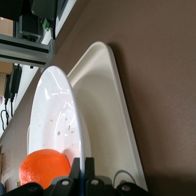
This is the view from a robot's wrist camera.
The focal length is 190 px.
The spot at pixel [183, 139] and the tray seen at [106, 111]: which is further from the camera?
A: the tray seen at [106, 111]
B: the spot at pixel [183, 139]

A

How far apart are the spot at pixel [57, 82] and the tray seen at [106, 111] in real space, point to point?
A: 234 millimeters
B: 131 millimeters
C: 73 millimeters

C

Could you check if the spot at pixel [172, 178] is closer to the camera than 200 millimeters?
A: Yes
B: No

A

